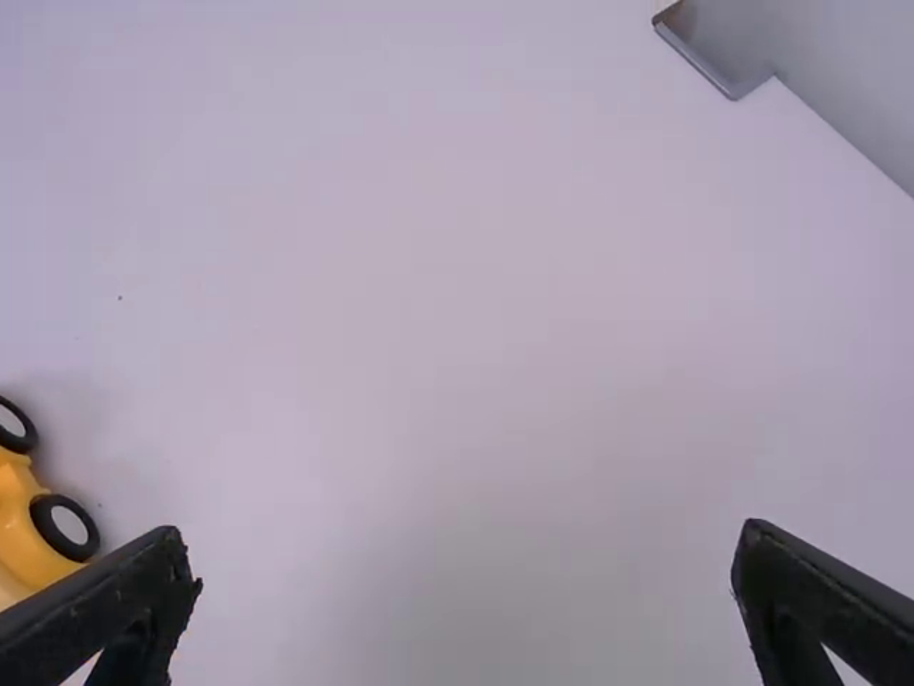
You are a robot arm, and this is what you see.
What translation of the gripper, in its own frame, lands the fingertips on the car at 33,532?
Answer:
13.9 cm left / 5.9 cm down / 6.5 cm forward
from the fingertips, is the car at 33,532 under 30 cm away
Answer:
Yes
